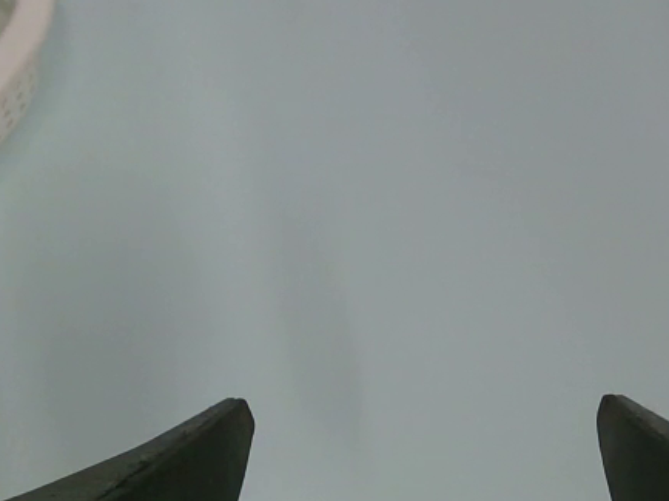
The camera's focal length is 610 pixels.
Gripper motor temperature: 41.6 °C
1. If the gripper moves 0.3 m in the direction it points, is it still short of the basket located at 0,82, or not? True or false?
false
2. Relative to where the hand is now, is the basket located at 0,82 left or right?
left
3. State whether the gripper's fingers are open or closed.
Open
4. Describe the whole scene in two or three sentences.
A plain, pale grey-blue surface fills most of the view. Part of a pale pinkish container with small holes in its side shows at the top left corner. Two dark gripper fingers reach in from the bottom left and bottom right.
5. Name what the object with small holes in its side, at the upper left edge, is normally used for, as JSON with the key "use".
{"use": "holding or storing items"}
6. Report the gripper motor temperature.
41.6 °C
